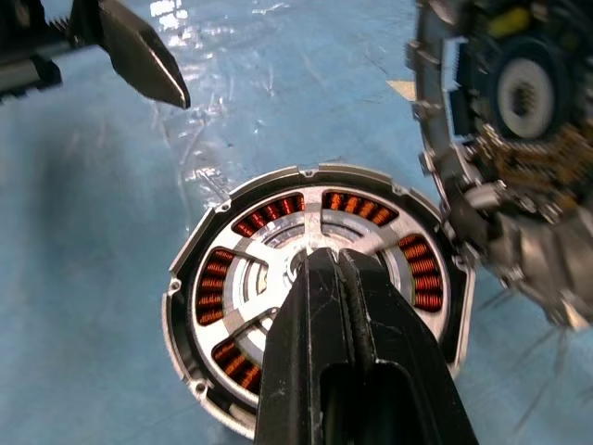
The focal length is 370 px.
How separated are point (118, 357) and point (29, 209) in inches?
4.68

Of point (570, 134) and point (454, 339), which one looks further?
point (454, 339)

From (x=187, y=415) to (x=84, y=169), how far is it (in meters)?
0.16

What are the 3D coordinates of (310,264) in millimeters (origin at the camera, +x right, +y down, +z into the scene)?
(5, 10, 88)

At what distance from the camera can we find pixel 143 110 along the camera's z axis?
0.25 m

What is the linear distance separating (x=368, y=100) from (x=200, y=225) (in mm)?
140

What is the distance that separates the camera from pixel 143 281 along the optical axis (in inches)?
6.32

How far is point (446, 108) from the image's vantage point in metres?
0.11

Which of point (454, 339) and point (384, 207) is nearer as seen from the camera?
point (454, 339)

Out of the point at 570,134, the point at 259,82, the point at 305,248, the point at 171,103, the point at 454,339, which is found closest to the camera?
the point at 570,134

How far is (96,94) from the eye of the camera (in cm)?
27.3

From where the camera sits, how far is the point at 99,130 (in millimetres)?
243

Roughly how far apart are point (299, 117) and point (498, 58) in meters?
0.14

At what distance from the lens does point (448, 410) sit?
0.177 ft

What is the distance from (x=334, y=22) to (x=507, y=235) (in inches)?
10.08

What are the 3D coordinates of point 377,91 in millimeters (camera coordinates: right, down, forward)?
(52, -79, 220)

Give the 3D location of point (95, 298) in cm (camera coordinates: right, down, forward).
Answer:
(-8.5, 3.3, 15.9)

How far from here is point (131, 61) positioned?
14.4 centimetres

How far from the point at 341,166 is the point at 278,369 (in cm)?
8.5

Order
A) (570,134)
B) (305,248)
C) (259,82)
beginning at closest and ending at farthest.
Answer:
(570,134) → (305,248) → (259,82)

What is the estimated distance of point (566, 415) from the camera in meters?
0.11

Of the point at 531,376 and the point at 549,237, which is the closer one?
the point at 549,237

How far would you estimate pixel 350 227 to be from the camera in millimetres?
119
